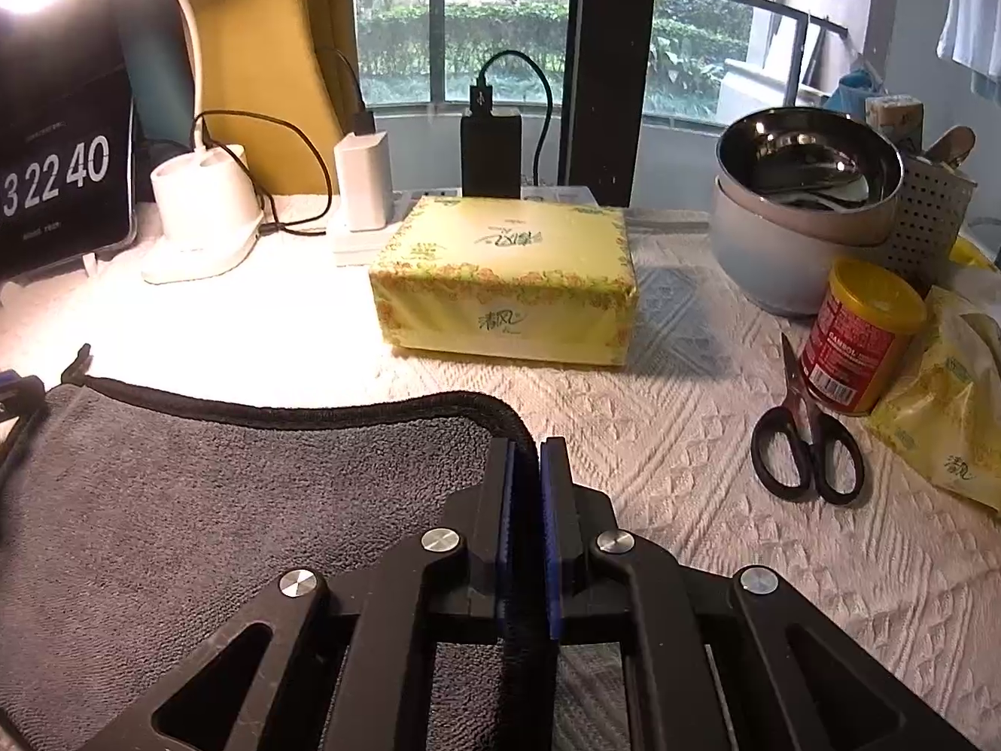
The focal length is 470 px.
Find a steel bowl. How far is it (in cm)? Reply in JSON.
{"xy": [812, 170], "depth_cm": 23.7}
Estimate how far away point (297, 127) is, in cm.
29.3
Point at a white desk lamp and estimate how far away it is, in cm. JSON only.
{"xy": [210, 211], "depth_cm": 29.2}
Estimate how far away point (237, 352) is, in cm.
22.2
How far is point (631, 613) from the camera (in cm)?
6.1
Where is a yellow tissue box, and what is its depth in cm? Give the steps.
Position in the image: (515, 279)
Endpoints: (372, 266), (636, 288)
Size in the image = √((636 - 372)² + (288 - 266)²) = 265 px
True size ≈ 11.7 cm
Depth = focal length · true size / size in the image = 470 · 11.7 / 265 = 20.8 cm
